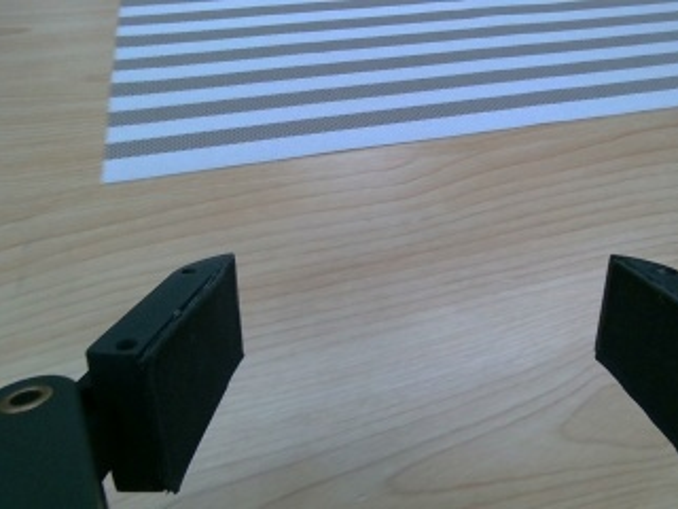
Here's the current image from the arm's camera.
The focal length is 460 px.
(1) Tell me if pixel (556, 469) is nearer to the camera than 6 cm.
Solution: No.
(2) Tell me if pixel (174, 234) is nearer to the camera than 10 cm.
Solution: No.
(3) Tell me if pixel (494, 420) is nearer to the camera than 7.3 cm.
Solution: No.
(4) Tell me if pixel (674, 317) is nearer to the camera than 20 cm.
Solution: Yes.
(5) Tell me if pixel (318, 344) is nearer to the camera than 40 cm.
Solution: Yes.
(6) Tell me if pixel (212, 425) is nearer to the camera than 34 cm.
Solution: Yes.
